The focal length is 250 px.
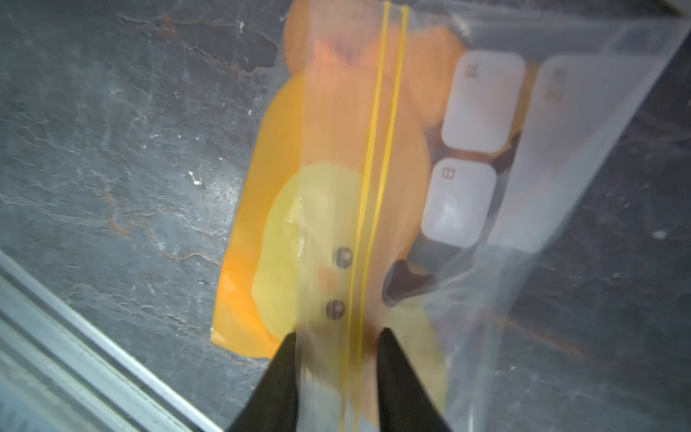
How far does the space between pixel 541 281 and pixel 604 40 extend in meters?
0.091

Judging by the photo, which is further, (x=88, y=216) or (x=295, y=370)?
(x=88, y=216)

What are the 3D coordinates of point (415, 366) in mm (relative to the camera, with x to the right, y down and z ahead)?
(31, 62, 113)

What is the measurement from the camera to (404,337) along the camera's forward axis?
0.353 ft

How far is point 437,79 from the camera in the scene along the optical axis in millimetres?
92

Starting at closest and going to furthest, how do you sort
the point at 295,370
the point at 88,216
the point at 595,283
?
the point at 295,370, the point at 595,283, the point at 88,216

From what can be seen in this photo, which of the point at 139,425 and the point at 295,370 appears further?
the point at 139,425

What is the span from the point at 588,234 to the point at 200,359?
204 mm

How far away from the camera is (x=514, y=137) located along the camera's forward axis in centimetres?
10.0

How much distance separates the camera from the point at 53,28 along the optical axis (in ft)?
0.388

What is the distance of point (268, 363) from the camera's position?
0.139 m

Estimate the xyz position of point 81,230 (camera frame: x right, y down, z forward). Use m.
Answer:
(-0.153, 0.008, 0.138)

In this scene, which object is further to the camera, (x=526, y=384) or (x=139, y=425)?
(x=139, y=425)

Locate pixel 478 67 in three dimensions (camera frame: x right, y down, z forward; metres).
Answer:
(0.050, -0.053, 0.095)

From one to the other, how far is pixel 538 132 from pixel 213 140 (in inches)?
5.62

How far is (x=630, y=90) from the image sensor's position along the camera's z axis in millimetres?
98

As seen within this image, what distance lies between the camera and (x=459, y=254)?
110mm

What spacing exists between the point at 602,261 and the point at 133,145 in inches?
8.96

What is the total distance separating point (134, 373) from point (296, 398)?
5.61 inches

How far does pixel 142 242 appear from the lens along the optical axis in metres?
0.135

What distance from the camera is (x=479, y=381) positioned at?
12.7cm

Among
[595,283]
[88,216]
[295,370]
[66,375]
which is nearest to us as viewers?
[295,370]

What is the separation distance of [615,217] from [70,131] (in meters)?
0.265
